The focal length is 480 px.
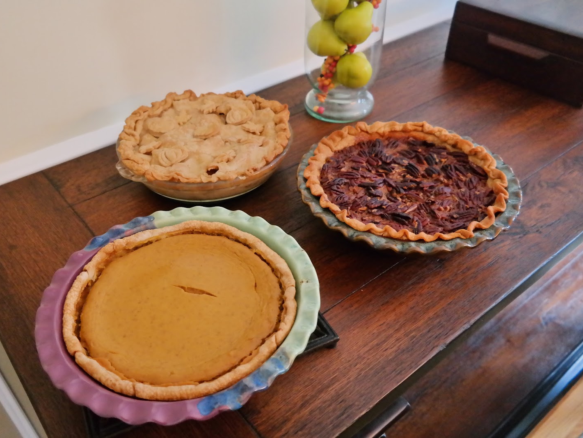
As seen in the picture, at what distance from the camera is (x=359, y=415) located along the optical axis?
61 centimetres

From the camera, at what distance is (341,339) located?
0.70 meters

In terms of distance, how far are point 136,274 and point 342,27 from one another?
65cm

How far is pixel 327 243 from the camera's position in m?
0.86

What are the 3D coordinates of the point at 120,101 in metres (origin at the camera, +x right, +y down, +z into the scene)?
(-0.40, -0.27, 1.12)

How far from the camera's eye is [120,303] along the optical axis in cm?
63

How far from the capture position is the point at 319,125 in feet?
3.73

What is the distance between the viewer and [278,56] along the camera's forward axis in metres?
1.33

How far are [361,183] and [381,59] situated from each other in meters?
0.68

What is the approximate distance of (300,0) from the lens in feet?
4.22

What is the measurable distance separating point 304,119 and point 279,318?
2.15ft

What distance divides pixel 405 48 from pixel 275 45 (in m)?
0.41

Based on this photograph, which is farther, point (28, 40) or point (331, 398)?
point (28, 40)

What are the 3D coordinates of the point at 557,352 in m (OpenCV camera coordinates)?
(0.70, 0.35, 1.30)

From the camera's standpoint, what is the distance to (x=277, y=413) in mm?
612

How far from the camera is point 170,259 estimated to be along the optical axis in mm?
690

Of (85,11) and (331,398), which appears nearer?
(331,398)

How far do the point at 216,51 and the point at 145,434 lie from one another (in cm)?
92

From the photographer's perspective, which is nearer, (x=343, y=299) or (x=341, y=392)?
(x=341, y=392)

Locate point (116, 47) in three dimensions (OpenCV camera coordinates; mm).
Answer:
(-381, -373, 1044)

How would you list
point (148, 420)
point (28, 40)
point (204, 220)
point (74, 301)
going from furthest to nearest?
1. point (28, 40)
2. point (204, 220)
3. point (74, 301)
4. point (148, 420)

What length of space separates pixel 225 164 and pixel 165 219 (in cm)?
19

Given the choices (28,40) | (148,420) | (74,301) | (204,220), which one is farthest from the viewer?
(28,40)
